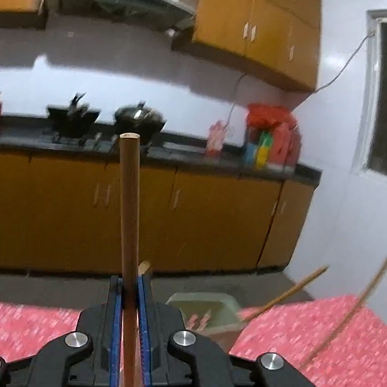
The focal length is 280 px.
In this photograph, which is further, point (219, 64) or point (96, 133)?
point (219, 64)

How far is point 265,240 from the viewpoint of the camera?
197.2 cm

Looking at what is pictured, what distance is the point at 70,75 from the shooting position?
1.607 meters

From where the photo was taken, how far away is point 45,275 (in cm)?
140.3

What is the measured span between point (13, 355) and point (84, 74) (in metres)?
1.759

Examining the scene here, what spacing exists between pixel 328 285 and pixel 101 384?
211.8 cm

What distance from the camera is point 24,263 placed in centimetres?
128.8

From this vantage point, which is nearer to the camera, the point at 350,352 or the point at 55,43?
the point at 350,352

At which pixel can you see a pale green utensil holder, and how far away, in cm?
(206, 309), 34.8 cm

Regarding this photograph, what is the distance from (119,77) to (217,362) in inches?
76.42

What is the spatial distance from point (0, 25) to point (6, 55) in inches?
8.73

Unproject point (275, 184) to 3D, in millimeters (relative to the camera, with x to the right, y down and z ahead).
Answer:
(561, -62, 1856)

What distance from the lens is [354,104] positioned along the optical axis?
173.3cm

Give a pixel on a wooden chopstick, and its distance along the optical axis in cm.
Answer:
(129,213), 9.6 cm

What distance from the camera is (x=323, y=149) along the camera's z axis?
6.538 ft

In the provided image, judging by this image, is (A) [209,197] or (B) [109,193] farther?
(A) [209,197]

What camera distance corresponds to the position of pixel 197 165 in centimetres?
155.6

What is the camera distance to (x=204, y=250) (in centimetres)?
175.9

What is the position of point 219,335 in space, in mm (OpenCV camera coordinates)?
(36, 158, 292)
